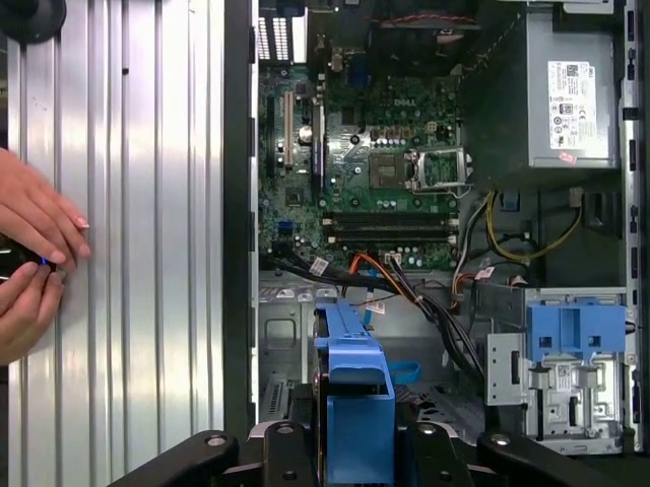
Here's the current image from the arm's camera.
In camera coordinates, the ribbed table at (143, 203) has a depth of 0.489 m.
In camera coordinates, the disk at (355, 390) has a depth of 0.127 m.
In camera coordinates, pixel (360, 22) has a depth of 0.387 m.
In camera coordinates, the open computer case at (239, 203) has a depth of 0.319 m.
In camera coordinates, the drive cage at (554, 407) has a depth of 0.343 m.
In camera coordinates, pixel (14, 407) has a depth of 0.472 m.
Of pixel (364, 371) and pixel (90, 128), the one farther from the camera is pixel (90, 128).
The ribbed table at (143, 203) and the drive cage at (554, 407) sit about 0.483 m from each other.
